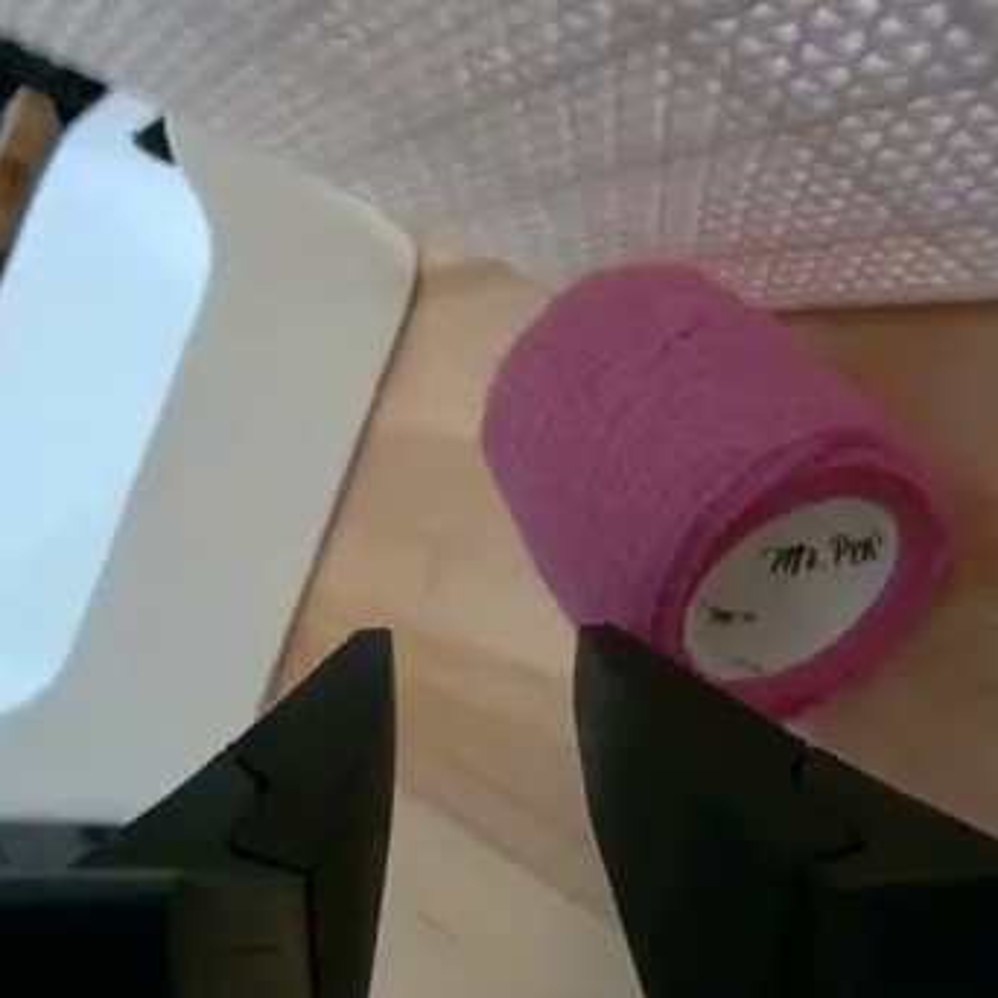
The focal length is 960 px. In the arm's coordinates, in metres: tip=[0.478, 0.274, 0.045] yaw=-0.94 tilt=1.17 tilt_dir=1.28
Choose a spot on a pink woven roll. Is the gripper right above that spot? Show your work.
Pink woven roll: pixel (725, 506)
Where the gripper would land: (791, 749)
Error right in the picture ~ 0.024 m, ignoring height (the point only appears left of the landing spot because of the viewpoint)
Error up in the picture ~ 0.017 m
Picture right, in the arm's axes = (cos(yaw), sin(yaw)) = (cos(-0.94), sin(-0.94)) = (0.590, -0.808)
Picture up, in the arm's axes = (-sin(yaw), cos(yaw)) = (0.808, 0.590)
Move = error right * picture right + error up * picture up = 0.024 * (0.590, -0.808) + 0.017 * (0.808, 0.590) = (0.028, -0.009) m
Goal = tip + move = (0.478, 0.274) + (0.028, -0.009) = (0.506, 0.265) m
Length of the move = sqrt(0.028**2 + (-0.009)**2) = 0.029 m
Lined up (within 0.02 m)? 0.029 >= 0.02, so no
